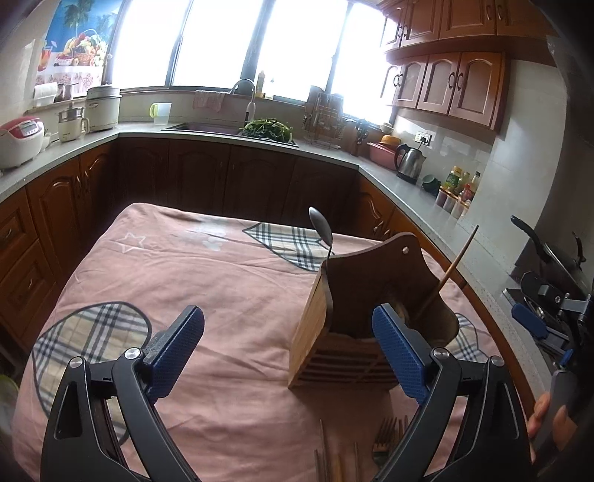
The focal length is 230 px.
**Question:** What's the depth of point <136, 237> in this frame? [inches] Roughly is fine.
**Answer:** 14 inches

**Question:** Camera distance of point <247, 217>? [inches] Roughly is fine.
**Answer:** 53 inches

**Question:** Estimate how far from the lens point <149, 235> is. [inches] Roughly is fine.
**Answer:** 15 inches

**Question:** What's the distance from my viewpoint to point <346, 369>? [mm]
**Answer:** 192 millimeters

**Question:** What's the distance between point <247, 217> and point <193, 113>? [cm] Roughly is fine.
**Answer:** 92 centimeters

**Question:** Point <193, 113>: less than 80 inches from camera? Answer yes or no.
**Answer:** yes

